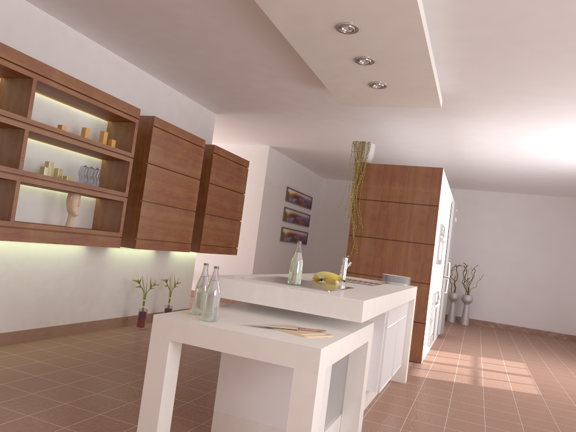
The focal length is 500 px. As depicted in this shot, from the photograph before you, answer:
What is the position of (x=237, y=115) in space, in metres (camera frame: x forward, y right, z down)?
(6.08, -0.62, -1.23)

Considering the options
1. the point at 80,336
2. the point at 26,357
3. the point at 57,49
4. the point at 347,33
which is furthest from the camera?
the point at 80,336

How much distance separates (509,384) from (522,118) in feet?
8.20

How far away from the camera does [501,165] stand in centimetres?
699

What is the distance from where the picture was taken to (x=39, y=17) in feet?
12.1

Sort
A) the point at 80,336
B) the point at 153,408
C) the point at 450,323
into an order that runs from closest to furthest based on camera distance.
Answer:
the point at 153,408 → the point at 80,336 → the point at 450,323

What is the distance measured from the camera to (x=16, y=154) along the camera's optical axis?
3.25m

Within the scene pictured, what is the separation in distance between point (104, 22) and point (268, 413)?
308 cm

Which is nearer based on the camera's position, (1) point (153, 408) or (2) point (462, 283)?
(1) point (153, 408)

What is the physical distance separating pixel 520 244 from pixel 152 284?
269 inches

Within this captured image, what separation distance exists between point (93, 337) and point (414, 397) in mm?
2699

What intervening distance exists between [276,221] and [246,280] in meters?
5.77

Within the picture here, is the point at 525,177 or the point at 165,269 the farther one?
the point at 525,177

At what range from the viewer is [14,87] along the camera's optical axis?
10.9 feet

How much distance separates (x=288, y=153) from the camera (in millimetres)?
8203

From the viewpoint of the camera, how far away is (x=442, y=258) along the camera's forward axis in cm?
638

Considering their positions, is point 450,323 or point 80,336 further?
point 450,323

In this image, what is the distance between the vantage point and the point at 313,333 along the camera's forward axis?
209cm

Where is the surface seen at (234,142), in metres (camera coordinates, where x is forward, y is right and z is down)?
(7.80, -0.84, -1.16)

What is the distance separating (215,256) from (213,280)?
586 centimetres

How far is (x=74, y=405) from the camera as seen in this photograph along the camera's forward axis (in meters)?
2.69

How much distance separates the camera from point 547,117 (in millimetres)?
4648

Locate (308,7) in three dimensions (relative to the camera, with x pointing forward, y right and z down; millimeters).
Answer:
(2831, 117, -1186)
